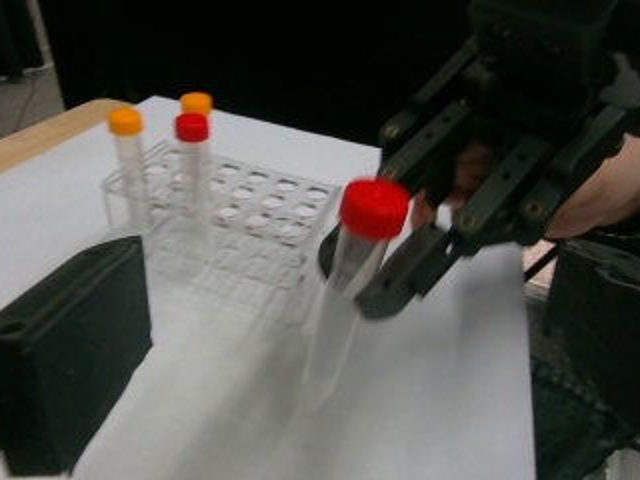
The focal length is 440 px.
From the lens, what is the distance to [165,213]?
0.30 metres

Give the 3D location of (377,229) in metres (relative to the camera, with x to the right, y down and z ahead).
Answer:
(0.017, -0.003, 0.135)

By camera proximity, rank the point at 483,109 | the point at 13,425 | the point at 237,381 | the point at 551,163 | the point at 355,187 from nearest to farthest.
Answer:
the point at 13,425
the point at 355,187
the point at 551,163
the point at 483,109
the point at 237,381

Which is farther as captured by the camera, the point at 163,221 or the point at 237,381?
the point at 163,221

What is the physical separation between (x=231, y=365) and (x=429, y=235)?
0.571 ft

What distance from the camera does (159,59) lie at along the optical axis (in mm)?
1250

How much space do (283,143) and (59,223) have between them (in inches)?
10.46

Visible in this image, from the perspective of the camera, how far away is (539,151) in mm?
164

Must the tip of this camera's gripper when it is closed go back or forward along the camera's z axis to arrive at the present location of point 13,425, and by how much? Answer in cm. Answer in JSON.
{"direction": "back", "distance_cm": 5.8}

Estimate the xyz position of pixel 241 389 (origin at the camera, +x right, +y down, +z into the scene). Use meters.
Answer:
(-0.048, 0.091, 0.263)

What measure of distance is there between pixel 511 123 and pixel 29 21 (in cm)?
265.5

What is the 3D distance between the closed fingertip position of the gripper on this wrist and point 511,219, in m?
0.08

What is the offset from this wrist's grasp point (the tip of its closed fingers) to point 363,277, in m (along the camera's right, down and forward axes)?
(0.009, 0.005, 0.036)

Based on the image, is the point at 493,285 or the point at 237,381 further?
the point at 493,285

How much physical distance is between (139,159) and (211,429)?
0.590 feet

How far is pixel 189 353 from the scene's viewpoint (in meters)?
0.28

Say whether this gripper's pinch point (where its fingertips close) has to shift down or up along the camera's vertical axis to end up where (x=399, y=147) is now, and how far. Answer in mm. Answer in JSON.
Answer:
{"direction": "up", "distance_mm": 48}

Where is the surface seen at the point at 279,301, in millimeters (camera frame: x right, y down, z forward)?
(-31, 45, 322)

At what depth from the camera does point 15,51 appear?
6.816 ft

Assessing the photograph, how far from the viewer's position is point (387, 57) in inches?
35.63

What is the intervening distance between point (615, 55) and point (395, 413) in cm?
21.0

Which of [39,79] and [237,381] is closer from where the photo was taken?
[237,381]

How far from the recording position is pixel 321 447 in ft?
0.79

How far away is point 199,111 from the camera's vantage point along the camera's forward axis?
1.000ft

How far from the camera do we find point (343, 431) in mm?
250

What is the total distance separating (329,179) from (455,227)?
0.33 m

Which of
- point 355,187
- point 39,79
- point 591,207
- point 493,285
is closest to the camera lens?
point 355,187
